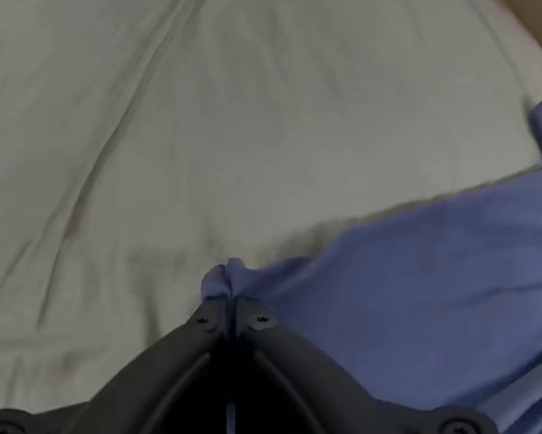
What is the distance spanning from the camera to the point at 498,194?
0.255 meters

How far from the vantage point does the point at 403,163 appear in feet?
0.763

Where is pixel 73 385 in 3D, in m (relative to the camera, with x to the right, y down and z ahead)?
(-0.087, 0.082, 0.122)

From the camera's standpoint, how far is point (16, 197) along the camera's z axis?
0.484ft

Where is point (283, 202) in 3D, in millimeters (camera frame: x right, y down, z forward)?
(8, -8, 191)

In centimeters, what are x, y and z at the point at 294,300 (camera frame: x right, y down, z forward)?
(1.3, 4.5, 17.2)

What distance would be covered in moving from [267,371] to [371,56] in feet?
1.000

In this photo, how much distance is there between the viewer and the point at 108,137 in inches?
7.04

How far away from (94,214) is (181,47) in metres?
0.154

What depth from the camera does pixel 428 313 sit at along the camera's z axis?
0.189m

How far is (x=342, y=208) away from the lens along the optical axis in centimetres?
20.1

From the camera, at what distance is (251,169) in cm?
19.5

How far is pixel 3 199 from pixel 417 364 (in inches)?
10.07

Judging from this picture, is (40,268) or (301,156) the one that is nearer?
(40,268)

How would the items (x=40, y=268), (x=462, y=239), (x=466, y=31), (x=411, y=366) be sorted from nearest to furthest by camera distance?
(x=40, y=268)
(x=411, y=366)
(x=462, y=239)
(x=466, y=31)

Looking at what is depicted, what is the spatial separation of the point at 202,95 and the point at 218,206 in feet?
0.283

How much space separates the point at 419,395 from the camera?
16.2 cm

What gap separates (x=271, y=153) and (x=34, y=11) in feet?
0.884

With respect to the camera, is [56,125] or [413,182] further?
[413,182]

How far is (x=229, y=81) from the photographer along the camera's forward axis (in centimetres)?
22.4

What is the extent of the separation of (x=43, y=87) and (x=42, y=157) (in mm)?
64

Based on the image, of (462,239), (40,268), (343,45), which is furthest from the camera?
(343,45)

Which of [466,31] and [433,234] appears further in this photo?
[466,31]
